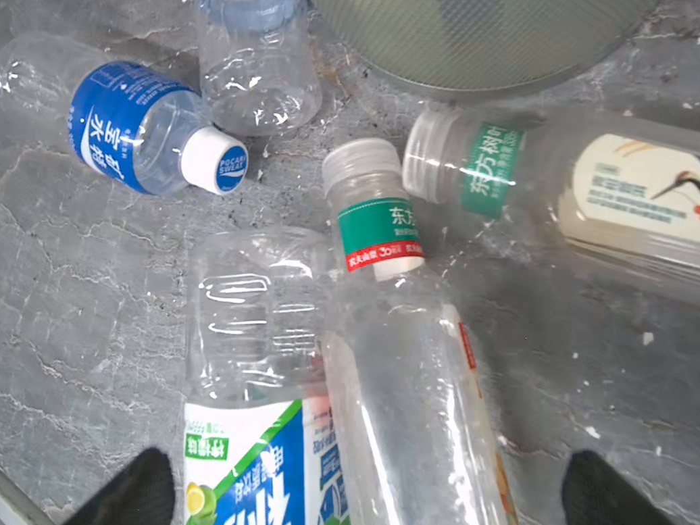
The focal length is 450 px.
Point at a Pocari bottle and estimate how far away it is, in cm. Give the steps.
Pixel: (144, 138)
Endpoints: (96, 170), (143, 66)
Apparent size = sqrt((143 - 96)^2 + (170 - 66)^2) = 114 px
Actual size ≈ 5.9 cm
Distance from the camera = focal length * actual size / apparent size = 450 * 5.9 / 114 = 23.3 cm
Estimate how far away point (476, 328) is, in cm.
23.0
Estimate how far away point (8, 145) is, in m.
0.342
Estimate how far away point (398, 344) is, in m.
0.184
